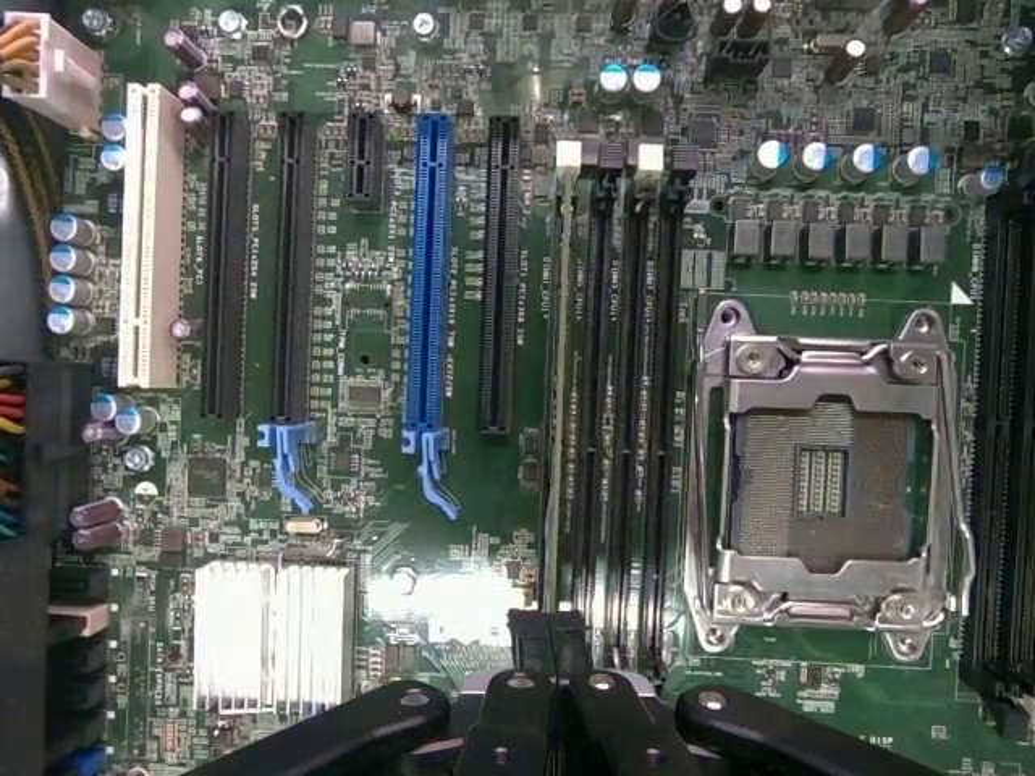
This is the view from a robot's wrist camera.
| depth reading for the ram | 18.7 cm. |
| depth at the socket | 18.3 cm. |
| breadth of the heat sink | 4.5 cm. |
